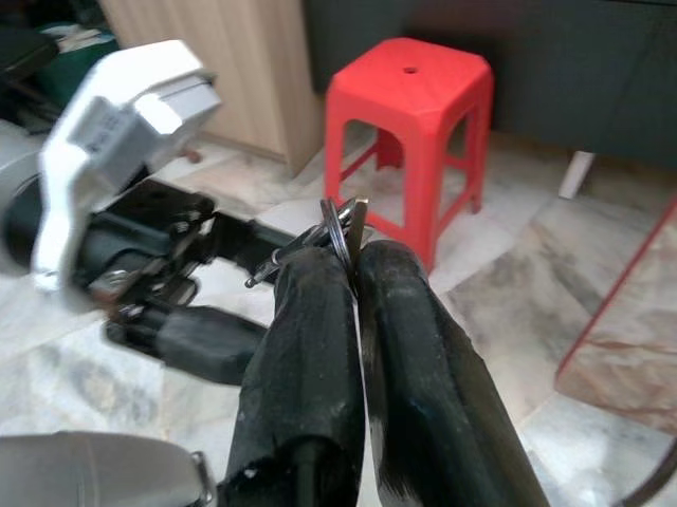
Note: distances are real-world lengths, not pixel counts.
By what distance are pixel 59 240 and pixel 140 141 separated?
5.4 centimetres

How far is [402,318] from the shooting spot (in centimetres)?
6.5

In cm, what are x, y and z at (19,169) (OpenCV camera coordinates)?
(-12.0, -3.0, 15.8)

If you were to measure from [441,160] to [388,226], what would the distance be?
0.200m

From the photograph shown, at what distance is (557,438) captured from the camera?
0.791m

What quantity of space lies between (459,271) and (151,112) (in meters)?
0.982

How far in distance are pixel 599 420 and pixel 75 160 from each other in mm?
963

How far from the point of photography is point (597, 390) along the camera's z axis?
59.1 centimetres

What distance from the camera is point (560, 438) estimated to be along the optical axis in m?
0.790

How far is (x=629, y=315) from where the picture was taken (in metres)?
0.474

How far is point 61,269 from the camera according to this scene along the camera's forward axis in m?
0.150

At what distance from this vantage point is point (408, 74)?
886mm

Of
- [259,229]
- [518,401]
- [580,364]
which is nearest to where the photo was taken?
[259,229]

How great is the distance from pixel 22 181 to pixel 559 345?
0.973 meters

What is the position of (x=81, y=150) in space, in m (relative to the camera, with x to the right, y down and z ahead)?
(-0.081, -0.031, 0.132)

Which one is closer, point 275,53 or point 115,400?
point 115,400

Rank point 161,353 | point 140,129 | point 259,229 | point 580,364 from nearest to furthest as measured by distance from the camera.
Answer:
point 140,129 < point 161,353 < point 259,229 < point 580,364

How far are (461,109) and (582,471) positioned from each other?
72.5cm

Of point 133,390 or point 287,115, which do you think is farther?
point 287,115

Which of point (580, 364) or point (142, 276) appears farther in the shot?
point (580, 364)

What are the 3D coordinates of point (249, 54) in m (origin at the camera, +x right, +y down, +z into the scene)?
(-0.220, -0.486, 1.040)

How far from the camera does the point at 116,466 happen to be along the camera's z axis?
303mm

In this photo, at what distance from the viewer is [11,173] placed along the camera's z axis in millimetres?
157
